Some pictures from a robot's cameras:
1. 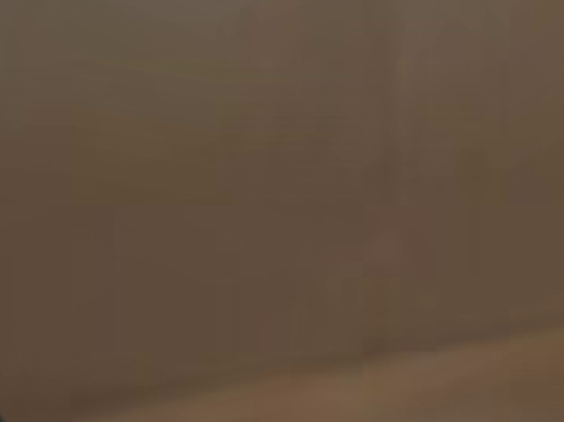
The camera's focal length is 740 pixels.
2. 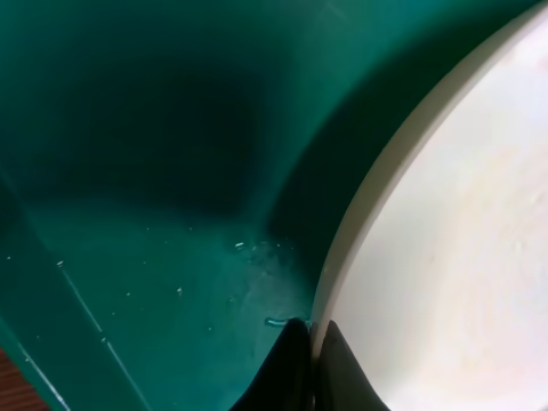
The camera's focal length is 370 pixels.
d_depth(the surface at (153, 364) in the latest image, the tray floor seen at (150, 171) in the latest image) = 27 millimetres
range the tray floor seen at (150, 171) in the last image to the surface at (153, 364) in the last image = 71 millimetres
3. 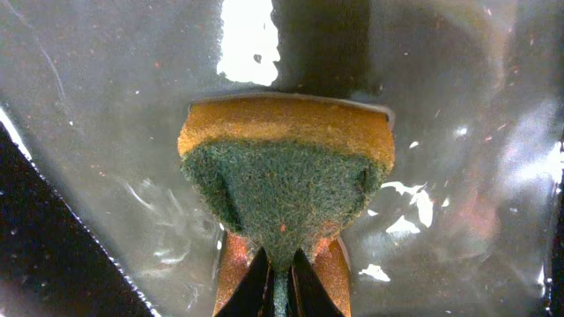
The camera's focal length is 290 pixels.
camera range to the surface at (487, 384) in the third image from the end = 639 millimetres
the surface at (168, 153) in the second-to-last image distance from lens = 106 millimetres
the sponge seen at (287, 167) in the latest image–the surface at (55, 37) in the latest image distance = 79 millimetres
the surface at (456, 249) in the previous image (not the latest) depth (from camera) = 100 millimetres
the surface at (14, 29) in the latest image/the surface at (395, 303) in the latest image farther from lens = the surface at (395, 303) in the latest image
